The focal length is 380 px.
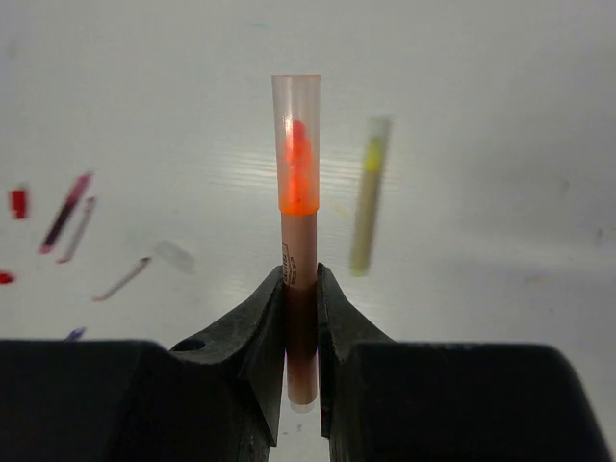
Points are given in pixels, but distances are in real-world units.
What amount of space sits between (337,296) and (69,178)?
1.369ft

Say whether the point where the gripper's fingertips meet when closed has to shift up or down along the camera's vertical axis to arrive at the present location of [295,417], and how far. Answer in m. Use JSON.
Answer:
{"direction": "down", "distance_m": 0.145}

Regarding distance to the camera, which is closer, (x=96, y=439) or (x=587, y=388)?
(x=96, y=439)

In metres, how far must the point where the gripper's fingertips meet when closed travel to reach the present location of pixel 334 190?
0.16

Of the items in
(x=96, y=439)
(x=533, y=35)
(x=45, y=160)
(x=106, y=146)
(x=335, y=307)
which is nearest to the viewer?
(x=96, y=439)

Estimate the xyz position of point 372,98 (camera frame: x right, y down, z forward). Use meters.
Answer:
(0.042, -0.098, 0.283)

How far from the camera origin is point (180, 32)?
343 mm

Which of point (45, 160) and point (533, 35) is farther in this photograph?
point (45, 160)

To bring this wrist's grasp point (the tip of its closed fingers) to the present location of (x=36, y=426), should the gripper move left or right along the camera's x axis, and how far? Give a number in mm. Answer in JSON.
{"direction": "left", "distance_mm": 17}

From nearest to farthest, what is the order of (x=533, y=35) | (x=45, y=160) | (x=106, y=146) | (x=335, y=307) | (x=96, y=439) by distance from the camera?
(x=96, y=439) → (x=335, y=307) → (x=533, y=35) → (x=106, y=146) → (x=45, y=160)

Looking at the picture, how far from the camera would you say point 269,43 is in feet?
1.02

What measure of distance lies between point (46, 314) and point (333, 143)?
1.315 feet

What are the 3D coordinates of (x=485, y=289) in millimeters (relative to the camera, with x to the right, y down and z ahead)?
(119, 42, 262)

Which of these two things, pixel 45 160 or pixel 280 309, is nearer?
pixel 280 309

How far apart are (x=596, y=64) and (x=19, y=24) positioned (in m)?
0.56

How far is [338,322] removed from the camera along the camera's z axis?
8.8cm

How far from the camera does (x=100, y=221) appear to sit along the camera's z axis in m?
0.40

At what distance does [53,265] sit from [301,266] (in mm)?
434

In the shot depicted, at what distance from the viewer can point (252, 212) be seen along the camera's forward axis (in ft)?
1.07

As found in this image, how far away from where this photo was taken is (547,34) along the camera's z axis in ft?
0.78

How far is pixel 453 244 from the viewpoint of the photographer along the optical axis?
26.8 centimetres

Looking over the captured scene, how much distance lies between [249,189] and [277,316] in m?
0.23

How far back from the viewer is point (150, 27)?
14.00 inches

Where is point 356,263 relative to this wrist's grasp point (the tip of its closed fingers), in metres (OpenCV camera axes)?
(0.037, 0.008, 0.146)

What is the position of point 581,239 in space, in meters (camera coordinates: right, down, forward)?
(0.170, 0.007, 0.239)

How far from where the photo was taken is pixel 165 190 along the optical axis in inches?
14.28

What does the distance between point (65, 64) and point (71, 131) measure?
7.1cm
